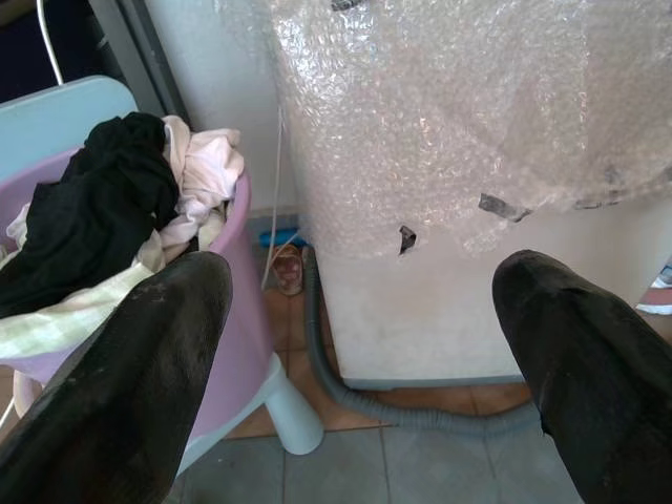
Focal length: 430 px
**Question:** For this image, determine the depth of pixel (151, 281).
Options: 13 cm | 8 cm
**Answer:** 8 cm

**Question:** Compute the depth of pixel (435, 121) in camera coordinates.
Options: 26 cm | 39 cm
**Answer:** 39 cm

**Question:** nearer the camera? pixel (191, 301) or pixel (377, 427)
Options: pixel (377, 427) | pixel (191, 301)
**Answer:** pixel (191, 301)

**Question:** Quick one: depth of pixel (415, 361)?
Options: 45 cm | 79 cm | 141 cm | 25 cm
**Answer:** 79 cm

